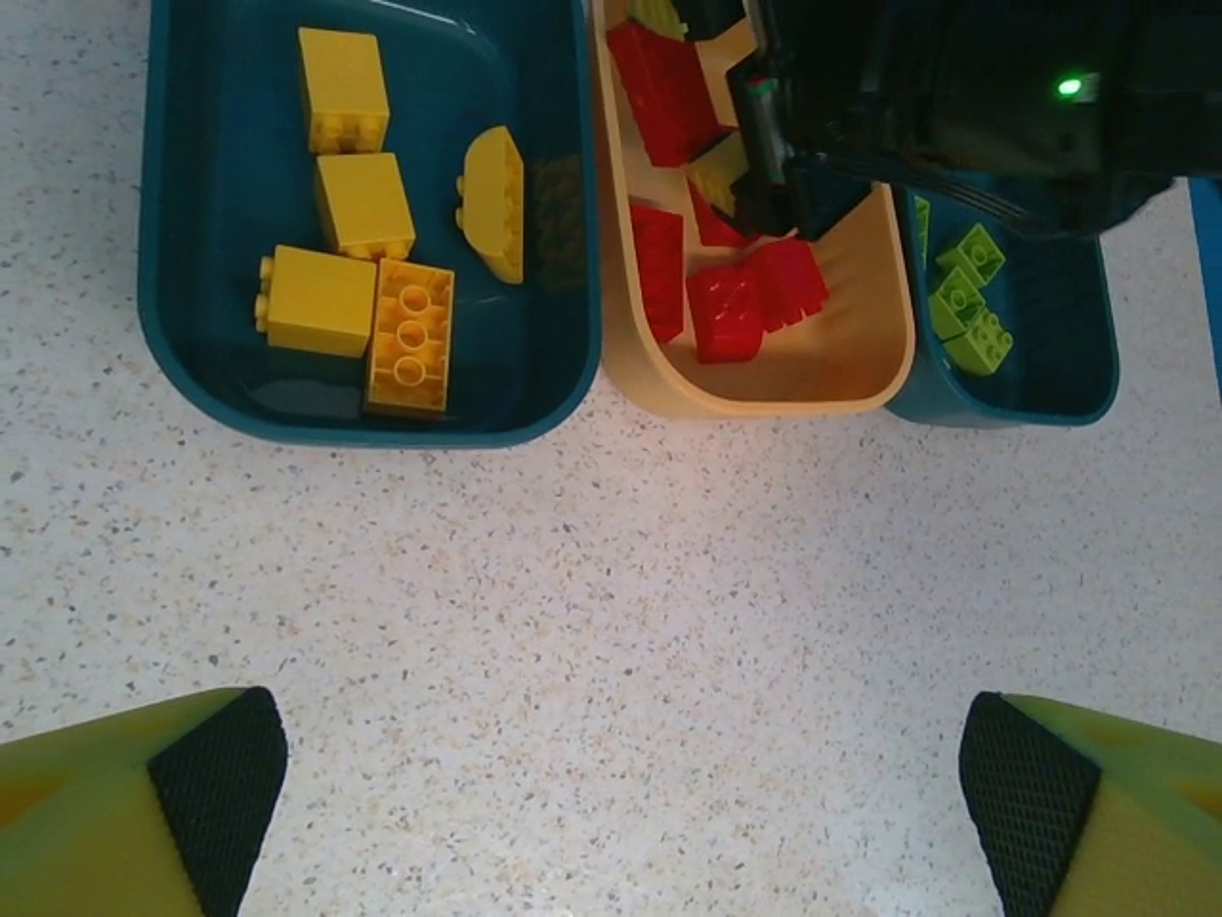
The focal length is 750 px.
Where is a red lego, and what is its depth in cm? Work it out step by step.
Position in the image: (659, 67)
Opposite edges: (628, 102), (704, 75)
Span in pixels = sqrt((704 - 628)**2 + (102 - 75)**2) = 81 px
Physical span ~ 3.7 cm
Distance = focal length * physical span / span in pixels = 750 * 3.7 / 81 = 34.3 cm
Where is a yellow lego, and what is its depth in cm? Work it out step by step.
Position in the image: (489, 218)
Opposite edges: (490, 130), (490, 268)
Span in pixels = 268 - 130 = 138 px
Physical span ~ 6.3 cm
Distance = focal length * physical span / span in pixels = 750 * 6.3 / 138 = 34.2 cm
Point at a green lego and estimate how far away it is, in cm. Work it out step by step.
Position in the image: (978, 253)
Opposite edges: (959, 243), (994, 278)
Span in pixels = sqrt((994 - 959)**2 + (278 - 243)**2) = 49 px
Physical span ~ 3.3 cm
Distance = focal length * physical span / span in pixels = 750 * 3.3 / 49 = 50.5 cm
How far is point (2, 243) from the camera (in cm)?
28.0
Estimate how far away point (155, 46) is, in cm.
25.3
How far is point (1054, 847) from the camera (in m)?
0.074
